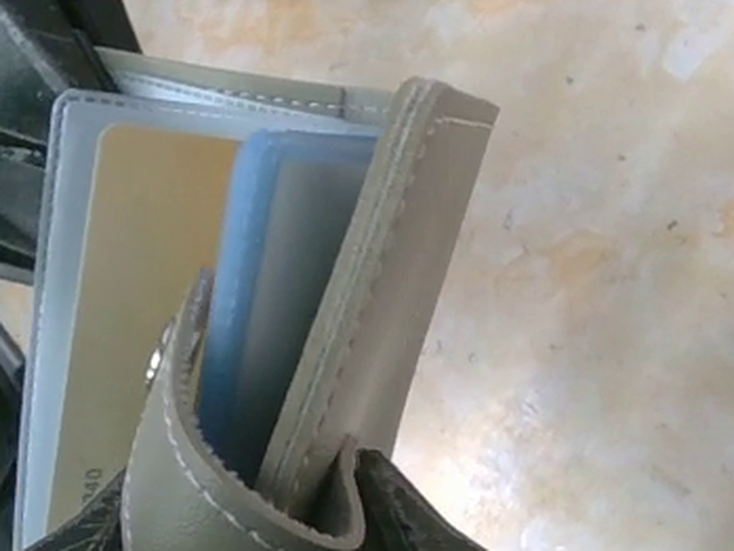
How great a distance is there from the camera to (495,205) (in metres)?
0.312

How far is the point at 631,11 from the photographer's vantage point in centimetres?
30.1

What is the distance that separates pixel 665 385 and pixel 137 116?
17.9cm

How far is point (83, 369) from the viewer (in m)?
0.139

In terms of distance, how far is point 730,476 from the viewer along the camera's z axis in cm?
24.2

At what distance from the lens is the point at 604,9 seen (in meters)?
0.308

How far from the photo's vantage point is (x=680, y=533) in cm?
24.5

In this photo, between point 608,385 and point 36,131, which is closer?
point 36,131

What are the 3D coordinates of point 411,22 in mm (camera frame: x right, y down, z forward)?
(16, -97, 360)

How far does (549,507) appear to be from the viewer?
26.9 centimetres

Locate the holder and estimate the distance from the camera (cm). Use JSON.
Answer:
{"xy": [383, 272], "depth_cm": 11.8}

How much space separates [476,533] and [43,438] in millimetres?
170

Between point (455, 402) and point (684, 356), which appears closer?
point (684, 356)

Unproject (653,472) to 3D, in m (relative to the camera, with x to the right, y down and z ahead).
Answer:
(0.078, 0.054, 0.255)

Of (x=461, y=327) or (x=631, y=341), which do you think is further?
(x=461, y=327)

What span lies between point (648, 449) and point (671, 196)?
0.242 feet

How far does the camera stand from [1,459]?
0.438 m

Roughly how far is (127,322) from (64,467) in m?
0.028
